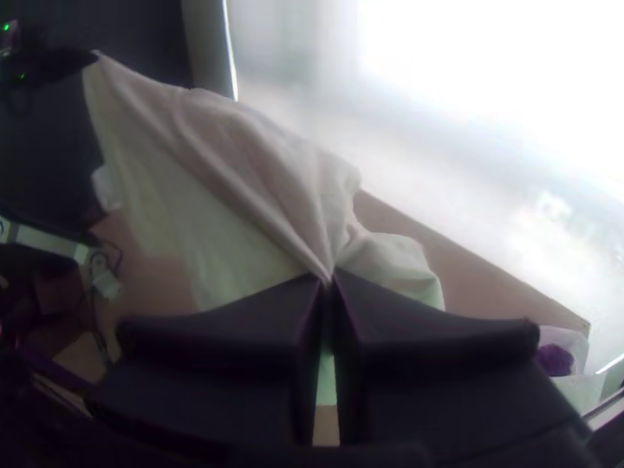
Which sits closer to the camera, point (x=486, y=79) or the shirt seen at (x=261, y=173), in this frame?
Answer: shirt seen at (x=261, y=173)
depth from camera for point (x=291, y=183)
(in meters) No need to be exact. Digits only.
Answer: 0.12
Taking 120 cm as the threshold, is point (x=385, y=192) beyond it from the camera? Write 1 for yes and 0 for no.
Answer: 0
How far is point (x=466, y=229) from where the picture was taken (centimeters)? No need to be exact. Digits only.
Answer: 70
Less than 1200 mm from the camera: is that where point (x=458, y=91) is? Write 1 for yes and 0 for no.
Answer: 1
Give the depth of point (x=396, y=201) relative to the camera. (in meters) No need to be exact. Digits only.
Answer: 0.78
